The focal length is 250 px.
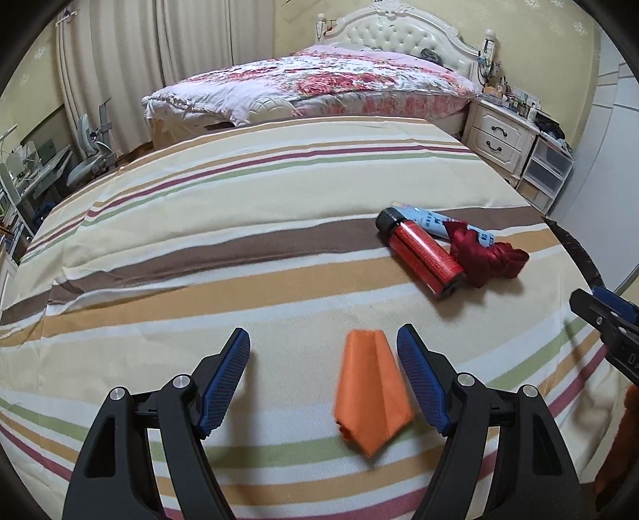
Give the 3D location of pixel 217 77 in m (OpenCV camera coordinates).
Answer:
(-0.491, -0.891, 0.805)

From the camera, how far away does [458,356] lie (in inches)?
4.57

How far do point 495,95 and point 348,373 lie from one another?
2.15 m

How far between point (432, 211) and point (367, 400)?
0.492 feet

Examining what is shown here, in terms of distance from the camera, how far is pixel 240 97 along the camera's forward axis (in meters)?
0.45

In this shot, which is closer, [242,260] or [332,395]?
[332,395]

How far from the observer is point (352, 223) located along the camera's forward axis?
179mm

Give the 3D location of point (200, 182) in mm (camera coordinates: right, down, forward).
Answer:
(-128, -90, 222)

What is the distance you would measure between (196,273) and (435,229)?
0.570 ft

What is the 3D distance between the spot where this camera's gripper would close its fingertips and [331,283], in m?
0.03

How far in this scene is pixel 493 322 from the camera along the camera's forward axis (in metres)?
0.13

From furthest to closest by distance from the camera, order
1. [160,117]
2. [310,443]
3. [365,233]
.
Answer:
[160,117] → [365,233] → [310,443]

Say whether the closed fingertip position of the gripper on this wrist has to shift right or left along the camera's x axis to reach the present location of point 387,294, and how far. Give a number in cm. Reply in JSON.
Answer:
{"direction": "right", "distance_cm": 3.9}

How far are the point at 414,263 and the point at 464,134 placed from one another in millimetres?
1860

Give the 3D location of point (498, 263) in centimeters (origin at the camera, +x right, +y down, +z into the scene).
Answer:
(11.7, -0.4, 13.3)

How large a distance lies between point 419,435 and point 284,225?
0.16 m

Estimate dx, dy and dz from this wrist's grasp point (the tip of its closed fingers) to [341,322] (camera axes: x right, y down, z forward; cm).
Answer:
(1.0, -0.5, 0.1)

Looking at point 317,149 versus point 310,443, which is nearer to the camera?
point 310,443

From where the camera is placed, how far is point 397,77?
725 millimetres

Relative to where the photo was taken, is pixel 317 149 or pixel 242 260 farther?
pixel 317 149

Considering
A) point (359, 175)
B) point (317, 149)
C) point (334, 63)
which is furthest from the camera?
point (334, 63)

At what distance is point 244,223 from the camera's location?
18.0 cm

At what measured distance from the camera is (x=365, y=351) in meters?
0.11

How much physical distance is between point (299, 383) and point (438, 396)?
6.8 cm

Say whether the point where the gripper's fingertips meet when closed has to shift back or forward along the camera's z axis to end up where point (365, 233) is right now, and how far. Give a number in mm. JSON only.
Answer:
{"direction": "forward", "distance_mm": 42}

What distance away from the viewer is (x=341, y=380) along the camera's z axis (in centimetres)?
10.4

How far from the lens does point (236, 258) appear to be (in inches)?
6.27
